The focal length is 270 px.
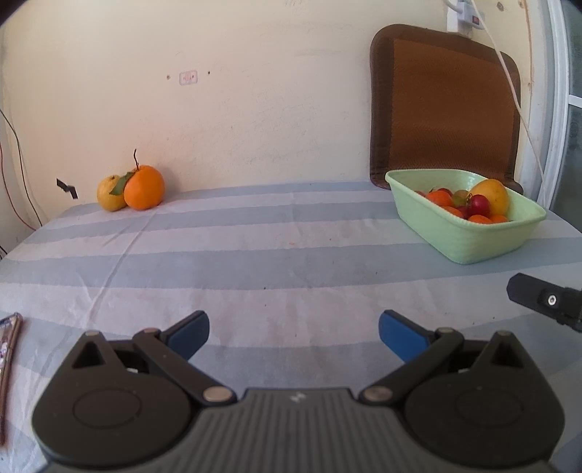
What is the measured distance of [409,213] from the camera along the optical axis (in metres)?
0.30

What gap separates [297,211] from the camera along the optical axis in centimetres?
36.3

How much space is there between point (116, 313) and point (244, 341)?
0.13 meters

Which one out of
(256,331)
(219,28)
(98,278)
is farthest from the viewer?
(219,28)

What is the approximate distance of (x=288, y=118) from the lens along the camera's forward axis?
0.44m

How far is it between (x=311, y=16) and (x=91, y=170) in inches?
21.39

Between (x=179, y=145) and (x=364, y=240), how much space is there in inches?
15.18

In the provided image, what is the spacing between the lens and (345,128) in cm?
45.4

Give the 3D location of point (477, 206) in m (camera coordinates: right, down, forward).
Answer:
(0.204, -0.049, 0.258)

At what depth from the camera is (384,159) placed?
47.1 cm

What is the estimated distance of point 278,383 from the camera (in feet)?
0.50

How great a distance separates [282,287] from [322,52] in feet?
1.32

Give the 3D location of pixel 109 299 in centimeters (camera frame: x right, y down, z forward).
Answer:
(-18.8, 4.9, 22.0)

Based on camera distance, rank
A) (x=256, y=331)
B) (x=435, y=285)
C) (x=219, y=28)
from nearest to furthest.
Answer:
1. (x=256, y=331)
2. (x=435, y=285)
3. (x=219, y=28)

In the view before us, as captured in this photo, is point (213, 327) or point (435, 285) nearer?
point (213, 327)

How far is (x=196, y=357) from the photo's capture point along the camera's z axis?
170 mm

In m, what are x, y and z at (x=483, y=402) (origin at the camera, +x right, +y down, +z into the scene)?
(0.046, 0.038, 0.047)

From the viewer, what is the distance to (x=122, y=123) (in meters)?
0.41

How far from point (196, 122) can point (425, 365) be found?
0.50 meters

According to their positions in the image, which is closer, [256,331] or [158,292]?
[256,331]

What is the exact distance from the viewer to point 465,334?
169mm

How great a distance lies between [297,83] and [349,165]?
0.18 meters

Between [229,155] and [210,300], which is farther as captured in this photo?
[229,155]
